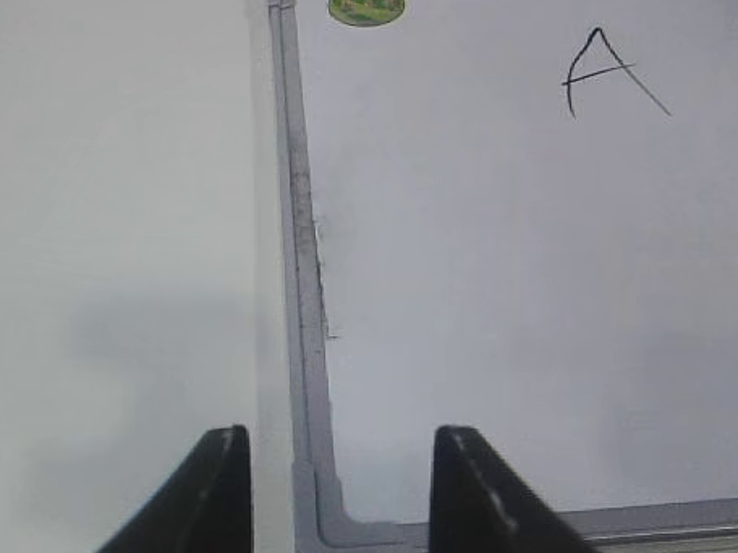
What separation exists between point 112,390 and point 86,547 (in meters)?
0.08

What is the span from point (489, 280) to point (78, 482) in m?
0.22

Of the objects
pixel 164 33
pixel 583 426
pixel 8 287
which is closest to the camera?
pixel 583 426

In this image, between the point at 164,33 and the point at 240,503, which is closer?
the point at 240,503

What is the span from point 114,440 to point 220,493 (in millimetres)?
280

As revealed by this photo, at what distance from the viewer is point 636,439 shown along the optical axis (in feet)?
1.14

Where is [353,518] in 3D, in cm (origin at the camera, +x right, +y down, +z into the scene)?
(-0.6, 9.8, 32.2)

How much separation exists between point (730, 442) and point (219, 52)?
0.40 meters

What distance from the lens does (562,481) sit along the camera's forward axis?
1.097 feet

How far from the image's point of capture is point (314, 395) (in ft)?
1.19

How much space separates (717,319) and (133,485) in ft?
0.92

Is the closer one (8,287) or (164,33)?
(8,287)

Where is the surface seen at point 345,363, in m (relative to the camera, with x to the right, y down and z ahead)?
(-0.011, 0.041, 0.372)

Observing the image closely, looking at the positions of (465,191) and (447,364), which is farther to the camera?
(465,191)

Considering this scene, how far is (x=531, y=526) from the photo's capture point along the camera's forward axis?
0.09m

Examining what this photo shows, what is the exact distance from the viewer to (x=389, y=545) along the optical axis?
0.31 m

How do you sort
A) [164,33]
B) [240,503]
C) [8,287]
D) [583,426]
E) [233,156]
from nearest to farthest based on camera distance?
1. [240,503]
2. [583,426]
3. [8,287]
4. [233,156]
5. [164,33]

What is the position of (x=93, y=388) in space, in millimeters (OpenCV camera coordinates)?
(-131, 53, 371)

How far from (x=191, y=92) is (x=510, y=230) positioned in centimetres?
23.5

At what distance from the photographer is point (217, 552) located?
0.09 meters

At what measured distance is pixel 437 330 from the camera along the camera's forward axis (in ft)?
1.26

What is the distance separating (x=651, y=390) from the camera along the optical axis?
36.3 cm

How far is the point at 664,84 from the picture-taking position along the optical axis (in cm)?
50.8
